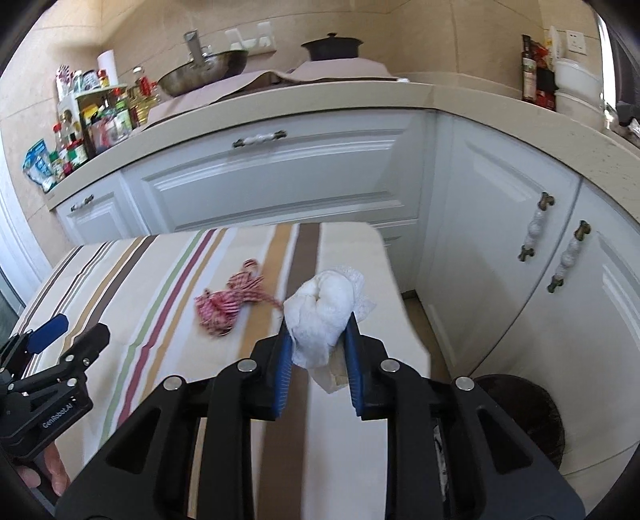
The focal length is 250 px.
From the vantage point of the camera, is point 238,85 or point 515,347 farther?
point 238,85

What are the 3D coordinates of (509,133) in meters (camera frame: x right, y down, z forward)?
(0.289, -0.191, 0.256)

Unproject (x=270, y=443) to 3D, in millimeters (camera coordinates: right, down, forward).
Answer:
(-33, 123, 127)

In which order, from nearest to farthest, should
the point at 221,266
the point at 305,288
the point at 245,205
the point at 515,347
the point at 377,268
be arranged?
the point at 305,288 < the point at 377,268 < the point at 221,266 < the point at 515,347 < the point at 245,205

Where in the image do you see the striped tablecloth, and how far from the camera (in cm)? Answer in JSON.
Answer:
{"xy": [132, 287], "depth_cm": 26.2}

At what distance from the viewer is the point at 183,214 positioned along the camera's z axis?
572mm

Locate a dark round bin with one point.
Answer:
(528,416)

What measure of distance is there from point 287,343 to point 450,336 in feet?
2.19

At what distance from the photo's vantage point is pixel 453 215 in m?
0.53

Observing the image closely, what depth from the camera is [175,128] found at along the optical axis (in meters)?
0.42

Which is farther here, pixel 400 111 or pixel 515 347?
pixel 400 111

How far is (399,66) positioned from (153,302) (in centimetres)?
110.6

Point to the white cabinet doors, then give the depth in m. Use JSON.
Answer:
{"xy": [500, 223], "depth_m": 0.360}

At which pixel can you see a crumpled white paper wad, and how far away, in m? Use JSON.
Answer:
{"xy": [326, 306], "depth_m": 0.109}

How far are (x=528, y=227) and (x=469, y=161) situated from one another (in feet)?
0.71

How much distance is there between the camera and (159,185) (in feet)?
1.68

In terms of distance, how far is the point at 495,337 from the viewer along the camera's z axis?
15.73 inches

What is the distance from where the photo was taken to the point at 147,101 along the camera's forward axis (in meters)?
0.59

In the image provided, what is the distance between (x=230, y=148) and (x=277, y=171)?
0.12 m

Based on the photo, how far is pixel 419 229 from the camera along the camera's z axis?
69.0 centimetres

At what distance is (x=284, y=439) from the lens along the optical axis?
12.9cm
